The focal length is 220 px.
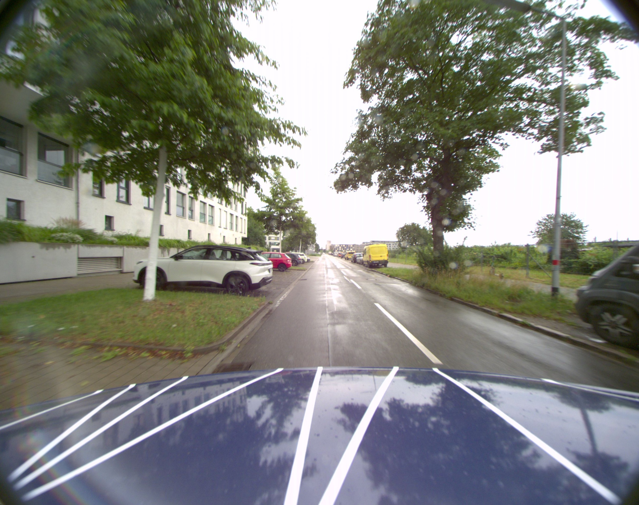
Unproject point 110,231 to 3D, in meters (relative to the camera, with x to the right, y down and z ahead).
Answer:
(-12.82, -1.44, 13.69)

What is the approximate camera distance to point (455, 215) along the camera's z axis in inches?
415

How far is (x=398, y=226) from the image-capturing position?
2877 inches

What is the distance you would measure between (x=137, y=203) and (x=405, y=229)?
6659cm

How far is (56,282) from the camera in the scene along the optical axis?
845 centimetres

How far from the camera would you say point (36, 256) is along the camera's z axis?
25.3 feet

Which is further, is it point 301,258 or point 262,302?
point 301,258

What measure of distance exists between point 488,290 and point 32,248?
51.5ft

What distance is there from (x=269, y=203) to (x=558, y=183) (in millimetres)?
17491

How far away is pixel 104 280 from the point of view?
378 inches

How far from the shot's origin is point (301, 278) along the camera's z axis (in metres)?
15.2

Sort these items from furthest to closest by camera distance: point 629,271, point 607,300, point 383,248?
point 383,248 → point 607,300 → point 629,271

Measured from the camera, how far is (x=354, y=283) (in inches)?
439

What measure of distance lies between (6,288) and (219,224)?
70.7ft

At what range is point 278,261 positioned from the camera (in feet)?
57.3

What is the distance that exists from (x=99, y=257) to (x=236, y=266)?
7.46 m

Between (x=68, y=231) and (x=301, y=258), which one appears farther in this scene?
(x=301, y=258)

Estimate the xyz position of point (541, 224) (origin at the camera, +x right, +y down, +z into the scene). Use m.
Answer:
(68.55, -9.59, 69.53)

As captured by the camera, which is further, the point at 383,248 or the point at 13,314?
the point at 383,248

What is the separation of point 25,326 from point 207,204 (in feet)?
75.6

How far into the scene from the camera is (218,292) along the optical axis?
7290mm

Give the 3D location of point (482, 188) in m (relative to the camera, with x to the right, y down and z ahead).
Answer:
(7.22, -2.96, 10.03)

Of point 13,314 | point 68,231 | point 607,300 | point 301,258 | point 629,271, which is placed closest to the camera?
point 629,271
